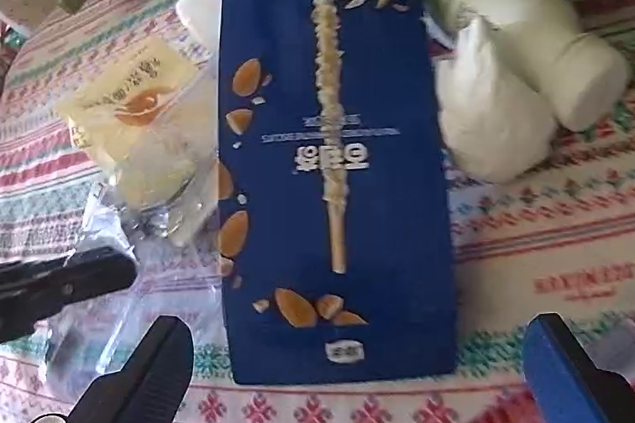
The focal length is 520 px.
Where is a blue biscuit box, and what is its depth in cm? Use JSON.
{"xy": [335, 206], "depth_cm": 19.5}
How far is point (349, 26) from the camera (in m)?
0.213
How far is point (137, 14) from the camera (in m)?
0.446
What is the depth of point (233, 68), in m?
0.208
